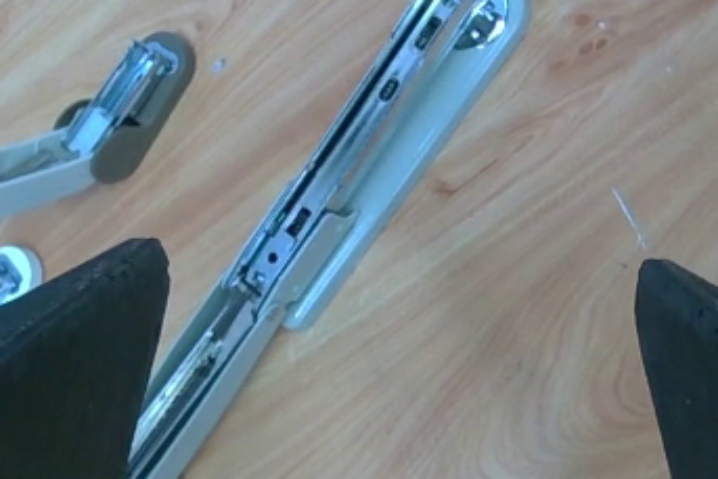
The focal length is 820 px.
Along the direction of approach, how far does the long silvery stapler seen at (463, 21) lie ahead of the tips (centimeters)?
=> 15 cm
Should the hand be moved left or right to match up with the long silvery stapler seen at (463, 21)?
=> right
